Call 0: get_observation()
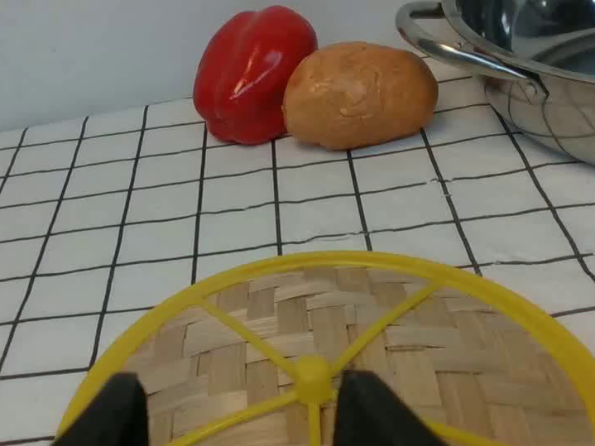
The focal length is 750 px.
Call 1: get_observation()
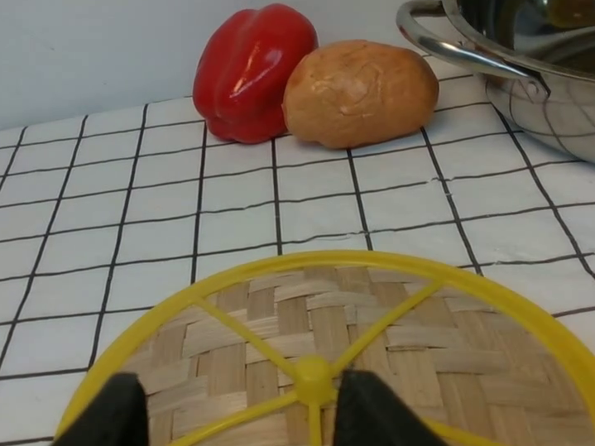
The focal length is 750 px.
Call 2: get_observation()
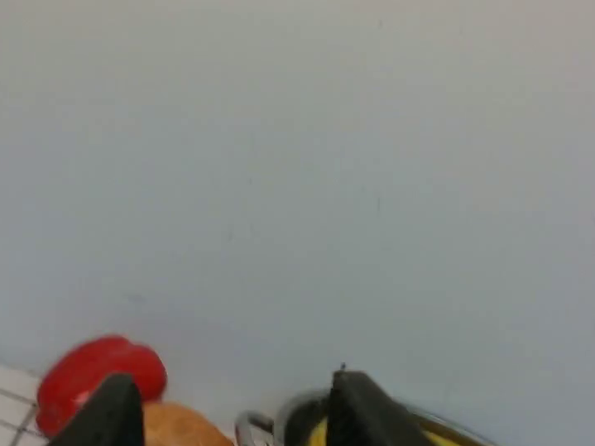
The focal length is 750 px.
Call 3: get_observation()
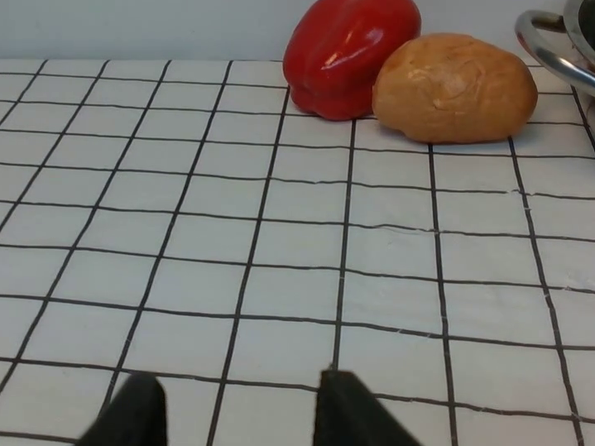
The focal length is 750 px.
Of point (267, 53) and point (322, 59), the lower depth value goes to point (322, 59).
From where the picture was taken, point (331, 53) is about 473 millimetres away.
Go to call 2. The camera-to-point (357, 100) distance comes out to 564 millimetres.
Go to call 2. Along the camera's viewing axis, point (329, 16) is 543 millimetres out.
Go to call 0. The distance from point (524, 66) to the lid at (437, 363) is 170 millimetres.
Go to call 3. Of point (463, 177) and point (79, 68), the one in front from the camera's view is point (463, 177).
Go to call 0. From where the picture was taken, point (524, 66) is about 395 millimetres away.
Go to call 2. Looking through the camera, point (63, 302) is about 573 millimetres away.
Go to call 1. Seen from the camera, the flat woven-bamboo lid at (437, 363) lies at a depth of 309 millimetres.
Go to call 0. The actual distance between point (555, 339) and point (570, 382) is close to 25 millimetres.
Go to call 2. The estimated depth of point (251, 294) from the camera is 598 millimetres.
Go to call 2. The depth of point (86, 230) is 559 millimetres.
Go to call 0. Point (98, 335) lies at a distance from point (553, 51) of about 364 millimetres.
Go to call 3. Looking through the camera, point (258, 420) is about 303 millimetres away.
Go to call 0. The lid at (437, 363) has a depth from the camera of 311 millimetres.
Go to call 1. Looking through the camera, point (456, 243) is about 400 millimetres away.
